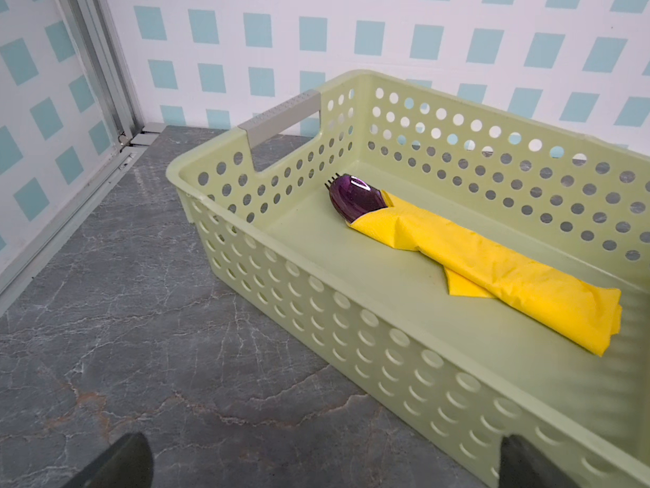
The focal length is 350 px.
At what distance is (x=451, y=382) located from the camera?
13.2cm

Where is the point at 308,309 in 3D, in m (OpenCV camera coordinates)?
(-0.009, 0.032, 0.187)

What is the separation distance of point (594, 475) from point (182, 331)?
21.3 cm

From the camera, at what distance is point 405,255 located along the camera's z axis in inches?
10.92

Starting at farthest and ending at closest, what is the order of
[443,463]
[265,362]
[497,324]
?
[497,324]
[265,362]
[443,463]

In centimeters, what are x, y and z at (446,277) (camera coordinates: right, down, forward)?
(8.9, 2.3, 26.1)

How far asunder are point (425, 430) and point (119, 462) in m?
0.14

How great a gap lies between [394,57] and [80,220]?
343 mm

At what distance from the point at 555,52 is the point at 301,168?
0.30 m

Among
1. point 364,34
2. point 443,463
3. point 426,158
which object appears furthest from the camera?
point 364,34

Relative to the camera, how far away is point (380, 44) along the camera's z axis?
15.18 inches

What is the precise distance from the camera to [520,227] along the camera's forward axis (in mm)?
294

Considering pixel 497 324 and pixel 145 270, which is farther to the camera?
pixel 145 270

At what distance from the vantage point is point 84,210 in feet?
1.01

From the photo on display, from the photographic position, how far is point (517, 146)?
273 mm

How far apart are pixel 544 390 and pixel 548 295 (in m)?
0.06

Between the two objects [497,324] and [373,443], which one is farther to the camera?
[497,324]

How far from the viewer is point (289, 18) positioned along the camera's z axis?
0.38 metres

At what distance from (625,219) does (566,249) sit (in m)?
0.04

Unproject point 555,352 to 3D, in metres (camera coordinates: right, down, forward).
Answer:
(0.145, 0.064, 0.222)

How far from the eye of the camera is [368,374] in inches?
7.14

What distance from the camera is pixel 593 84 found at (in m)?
0.39
